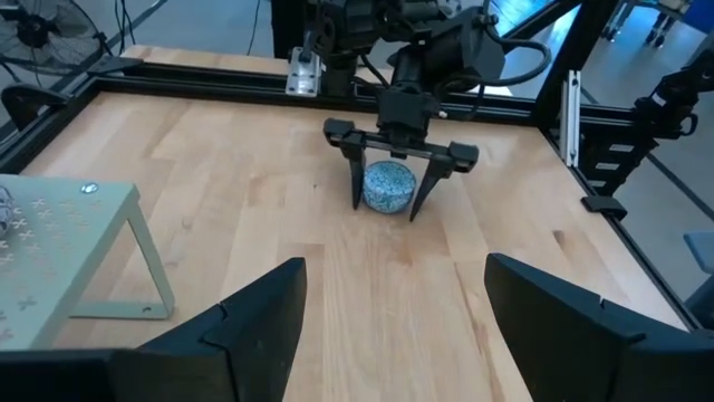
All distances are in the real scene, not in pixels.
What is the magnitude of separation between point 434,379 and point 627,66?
4204mm

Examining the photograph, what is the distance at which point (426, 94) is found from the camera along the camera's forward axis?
388 millimetres

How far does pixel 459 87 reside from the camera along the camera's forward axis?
400mm

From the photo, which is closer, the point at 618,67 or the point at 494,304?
the point at 494,304

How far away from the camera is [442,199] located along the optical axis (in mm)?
465

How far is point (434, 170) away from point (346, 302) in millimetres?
178

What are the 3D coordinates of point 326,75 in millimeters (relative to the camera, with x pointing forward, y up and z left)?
(571, 204, 53)

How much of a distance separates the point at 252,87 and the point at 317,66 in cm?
12.7

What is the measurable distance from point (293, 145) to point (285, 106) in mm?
106

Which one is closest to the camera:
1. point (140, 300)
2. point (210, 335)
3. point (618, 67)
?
point (210, 335)

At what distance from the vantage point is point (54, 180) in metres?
0.220

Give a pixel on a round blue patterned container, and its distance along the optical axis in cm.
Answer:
(389, 185), 42.8 cm

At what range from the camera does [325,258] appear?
1.225 ft

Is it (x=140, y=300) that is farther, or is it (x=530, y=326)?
(x=140, y=300)

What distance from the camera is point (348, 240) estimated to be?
395mm

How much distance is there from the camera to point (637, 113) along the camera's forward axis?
683 millimetres

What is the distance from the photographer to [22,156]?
408mm

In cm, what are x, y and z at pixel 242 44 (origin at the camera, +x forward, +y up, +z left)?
(258.9, 115.6, 84.6)
